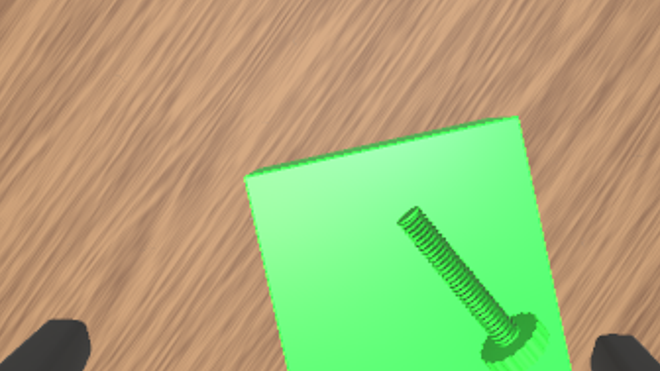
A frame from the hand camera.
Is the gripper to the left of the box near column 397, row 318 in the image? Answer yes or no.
yes
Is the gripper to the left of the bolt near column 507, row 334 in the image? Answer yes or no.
yes
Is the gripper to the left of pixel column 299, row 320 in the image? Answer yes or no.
no
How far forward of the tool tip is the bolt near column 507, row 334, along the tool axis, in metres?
0.090 metres in the pointing direction.
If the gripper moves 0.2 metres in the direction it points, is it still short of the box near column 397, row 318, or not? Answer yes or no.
no
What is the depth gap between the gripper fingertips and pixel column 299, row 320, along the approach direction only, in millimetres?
Something like 104 millimetres.
